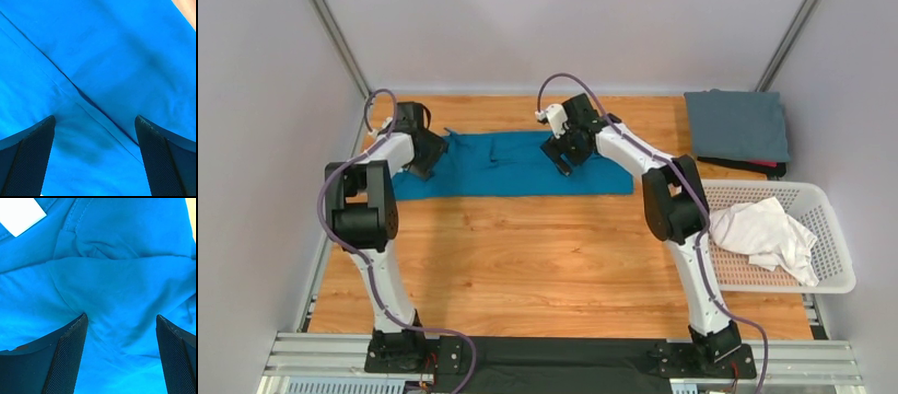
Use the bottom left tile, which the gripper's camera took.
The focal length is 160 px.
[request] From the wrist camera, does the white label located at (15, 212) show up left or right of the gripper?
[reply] left
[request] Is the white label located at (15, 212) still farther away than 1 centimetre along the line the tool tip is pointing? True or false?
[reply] true
